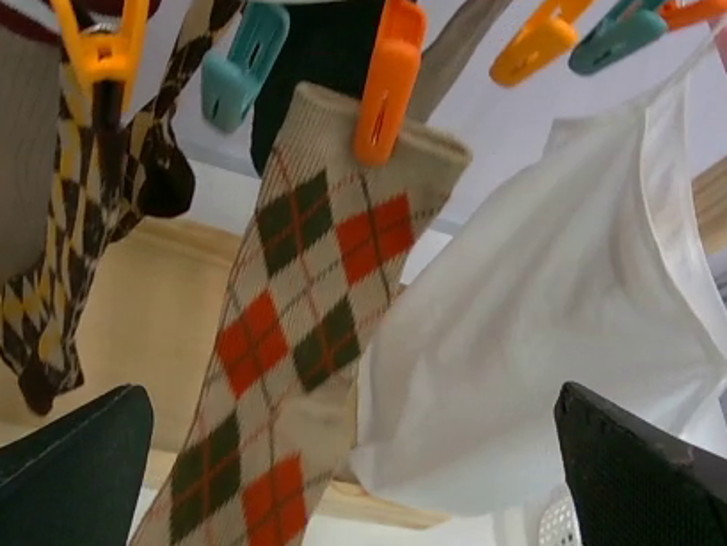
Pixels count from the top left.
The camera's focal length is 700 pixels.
**how far between the spot at 119,2 and the orange clip at 390,72
Give it in centimeters.**
About 9.3 centimetres.

**Which of the two, the spot at 667,472 or the orange clip at 390,72, is further from the camera?**
The orange clip at 390,72.

**How much is the distance from the spot at 470,388 to the spot at 191,187 (centimeters)?**
About 28.5 centimetres.

**Please compute the straight-line distance between the spot at 416,271 and the spot at 439,537. Give it in centimeters.**
About 30.7 centimetres.

**Which sits in front relative to the camera, the spot at 416,271 or the spot at 98,70?**
The spot at 98,70.

**how far past the spot at 191,187 is the spot at 439,537, depth-wise
Give it in centimeters.**
About 24.7 centimetres.

**Depth of the spot at 470,388 from the viewer (centimeters)?**
About 56.7 centimetres.

**Along the viewing direction, how far away is the spot at 119,2 (centimeters)?**
About 23.2 centimetres.

